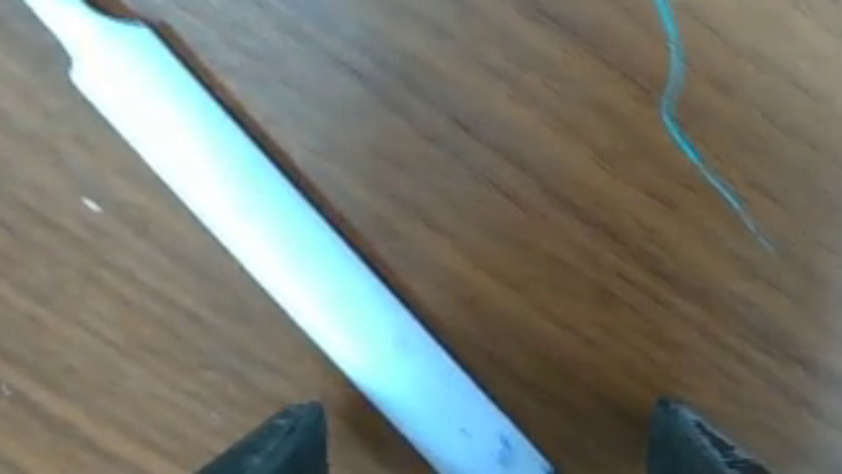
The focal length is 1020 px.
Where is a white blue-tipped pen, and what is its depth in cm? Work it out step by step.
Position in the image: (265, 211)
Opposite edges: (243, 263), (308, 203)
Apparent span = √((308 - 243)² + (263 - 203)²) = 88 px
Actual span ≈ 1.3 cm
Distance from the camera = focal length · actual span / apparent span = 1020 · 1.3 / 88 = 15.1 cm
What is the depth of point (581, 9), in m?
0.129
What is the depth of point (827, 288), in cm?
14.0
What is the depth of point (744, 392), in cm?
14.8
